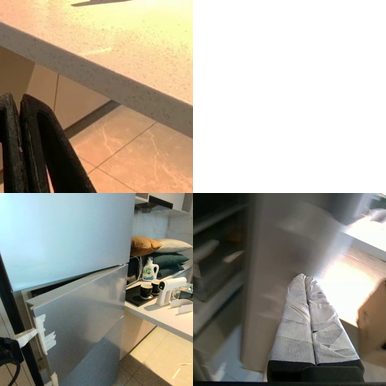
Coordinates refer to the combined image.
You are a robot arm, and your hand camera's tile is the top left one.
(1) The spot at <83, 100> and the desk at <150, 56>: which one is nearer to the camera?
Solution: the desk at <150, 56>
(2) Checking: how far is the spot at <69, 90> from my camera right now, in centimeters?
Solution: 158.0 centimeters
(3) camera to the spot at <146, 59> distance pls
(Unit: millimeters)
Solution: 605 millimeters
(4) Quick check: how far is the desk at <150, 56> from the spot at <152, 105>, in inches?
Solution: 3.5 inches
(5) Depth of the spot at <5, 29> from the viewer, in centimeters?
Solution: 65.1 centimeters
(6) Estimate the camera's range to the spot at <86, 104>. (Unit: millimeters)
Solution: 1739 millimeters
